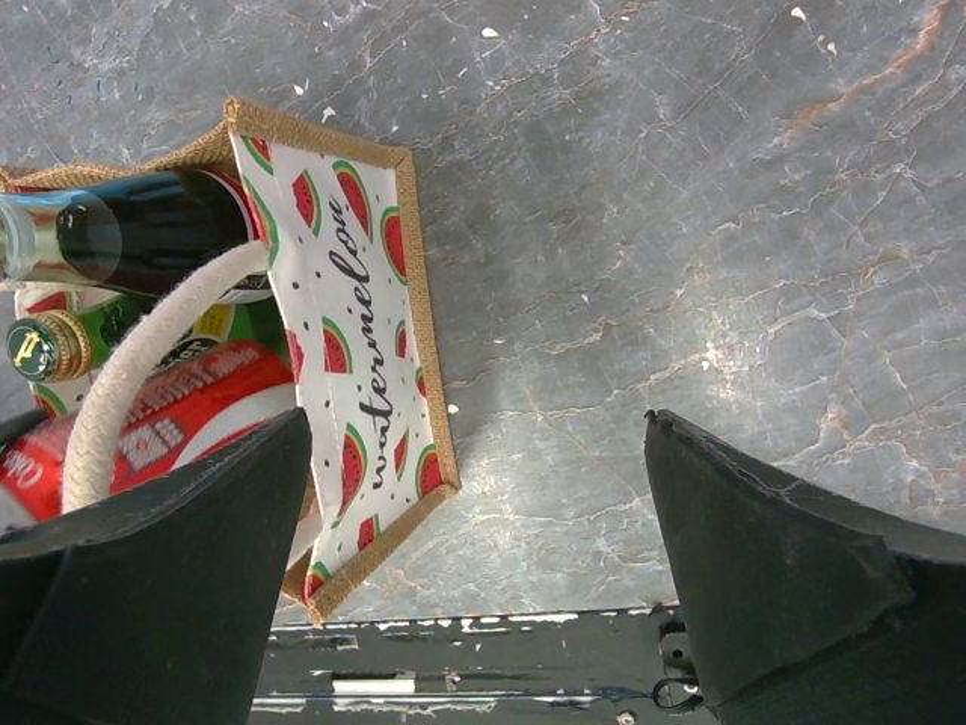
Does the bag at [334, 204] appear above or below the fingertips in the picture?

Above.

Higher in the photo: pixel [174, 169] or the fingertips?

Pixel [174, 169].

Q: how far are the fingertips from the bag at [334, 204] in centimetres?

18.0 cm.

